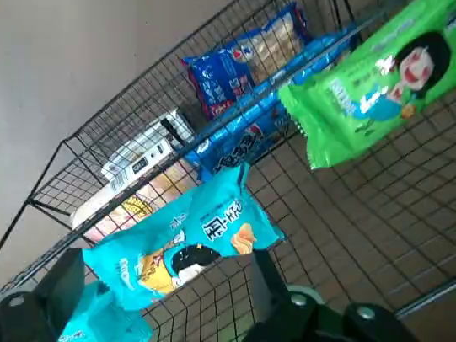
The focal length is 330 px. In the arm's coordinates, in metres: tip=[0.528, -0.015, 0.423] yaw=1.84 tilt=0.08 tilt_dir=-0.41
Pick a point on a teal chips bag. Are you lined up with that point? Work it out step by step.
Teal chips bag: at (187, 245)
Where the gripper would land: (177, 219)
Offset right in the image ~ 0.008 m
Offset up in the image ~ -0.006 m
Image right, in the arm's axes = (cos(yaw), sin(yaw)) = (cos(1.84), sin(1.84)) = (-0.266, 0.964)
Image up, in the arm's axes = (-sin(yaw), cos(yaw)) = (-0.964, -0.266)
Move = offset right * image right + offset up * image up = 0.008 * (-0.266, 0.964) + (-0.006) * (-0.964, -0.266) = (0.004, 0.009) m
Goal = tip + move = (0.528, -0.015) + (0.004, 0.009) = (0.532, -0.006) m
Distance to move = sqrt(0.004**2 + 0.009**2) = 0.010 m
Lined up (within 0.02 m)? 0.010 < 0.02, so yes
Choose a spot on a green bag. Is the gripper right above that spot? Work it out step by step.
Green bag: at (377, 90)
Where the gripper would land: (177, 219)
Offset right in the image ~ 0.103 m
Offset up in the image ~ 0.076 m
Image right, in the arm's axes = (cos(yaw), sin(yaw)) = (cos(1.84), sin(1.84)) = (-0.266, 0.964)
Image up, in the arm's axes = (-sin(yaw), cos(yaw)) = (-0.964, -0.266)
Move = offset right * image right + offset up * image up = 0.103 * (-0.266, 0.964) + 0.076 * (-0.964, -0.266) = (-0.101, 0.079) m
Goal = tip + move = (0.528, -0.015) + (-0.101, 0.079) = (0.427, 0.064) m
Distance to move = sqrt((-0.101)**2 + 0.079**2) = 0.128 m
Lined up (within 0.02 m)? 0.128 >= 0.02, so no
